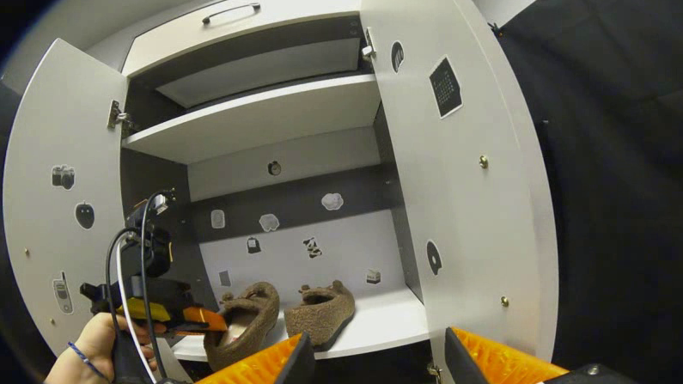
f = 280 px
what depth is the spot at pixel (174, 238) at The spot at pixel (174, 238) sits about 23.0 inches away.
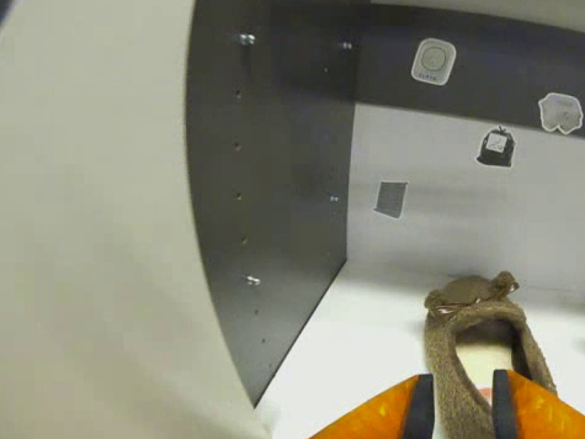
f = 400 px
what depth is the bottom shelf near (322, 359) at The bottom shelf near (322, 359) sits about 13.4 inches away.
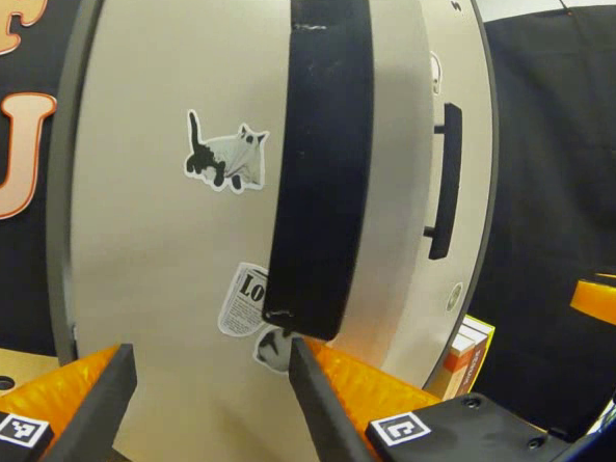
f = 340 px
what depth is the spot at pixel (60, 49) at The spot at pixel (60, 49) sits about 17.8 inches away.
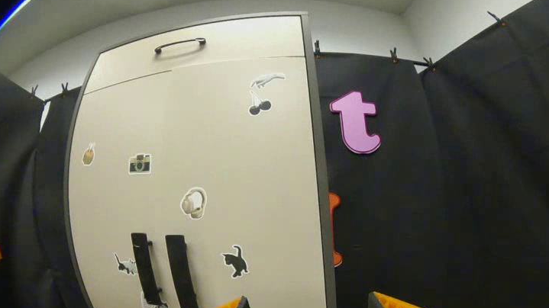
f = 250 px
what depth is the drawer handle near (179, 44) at The drawer handle near (179, 44) sits about 20.7 inches away.
